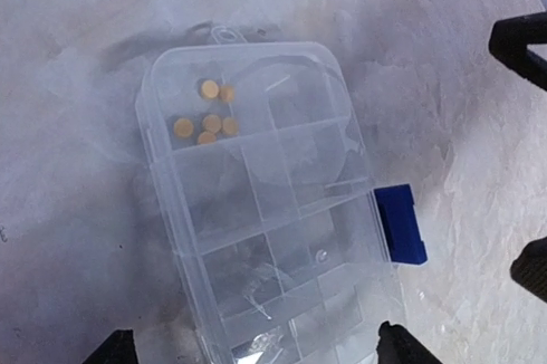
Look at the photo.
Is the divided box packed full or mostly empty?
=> Mostly empty
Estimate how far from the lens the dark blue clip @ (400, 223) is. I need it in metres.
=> 0.117 m.
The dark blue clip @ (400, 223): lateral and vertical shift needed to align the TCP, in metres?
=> Right by 0.045 m, then up by 0.016 m.
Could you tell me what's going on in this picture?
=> A clear plastic box with several compartments lies on a pale, mottled surface. A few small, round, tan pieces sit together in one corner compartment, and a dark blue piece sticks out from the side of the box. Black gripper parts show at the edges of the view.
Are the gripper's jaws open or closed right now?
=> Open
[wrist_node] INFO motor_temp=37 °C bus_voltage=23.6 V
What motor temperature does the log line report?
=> The log line reports a motor temperature of 37 °C.
